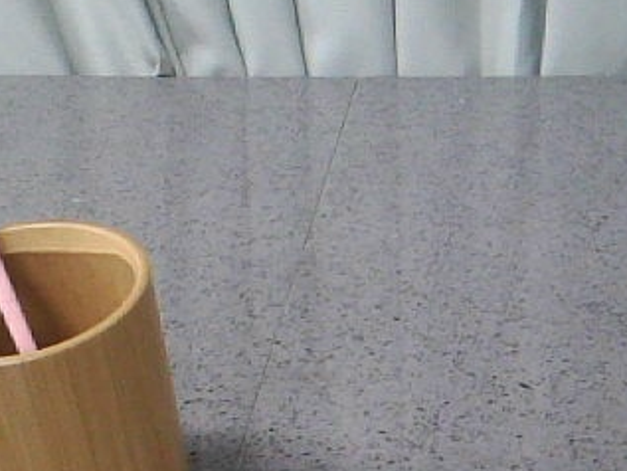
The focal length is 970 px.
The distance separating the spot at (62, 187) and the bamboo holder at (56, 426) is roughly 14.9 inches.
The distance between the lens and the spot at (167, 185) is 25.1 inches.
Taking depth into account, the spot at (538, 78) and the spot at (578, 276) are 10.5 inches apart.
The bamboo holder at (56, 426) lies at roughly 11.3 inches from the camera.
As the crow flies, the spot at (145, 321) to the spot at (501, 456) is 7.1 inches.
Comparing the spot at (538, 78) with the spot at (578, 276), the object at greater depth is the spot at (538, 78).
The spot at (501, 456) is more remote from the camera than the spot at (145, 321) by 4.1 inches.
